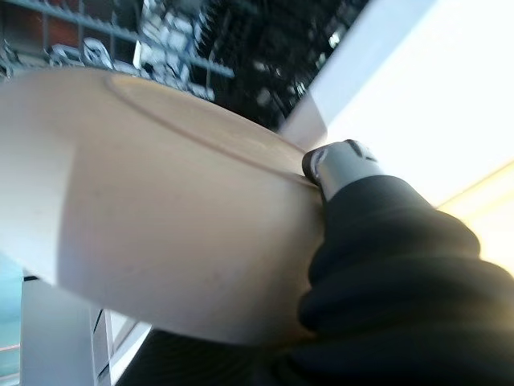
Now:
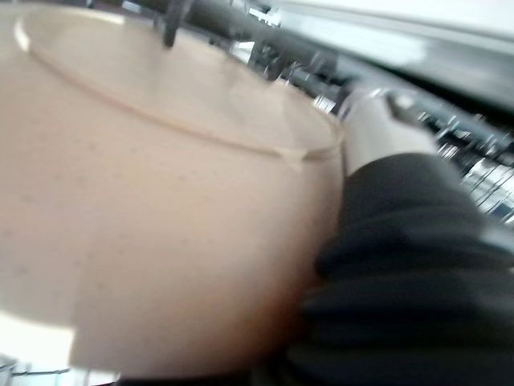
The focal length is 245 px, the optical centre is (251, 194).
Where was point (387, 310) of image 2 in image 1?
on the gripper
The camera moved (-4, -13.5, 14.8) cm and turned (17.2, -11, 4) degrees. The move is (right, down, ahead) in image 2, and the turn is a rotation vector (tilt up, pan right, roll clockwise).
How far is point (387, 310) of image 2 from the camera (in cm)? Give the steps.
In image 1: it moves with the camera, so can't triangulate
Depth: about 4.7 cm
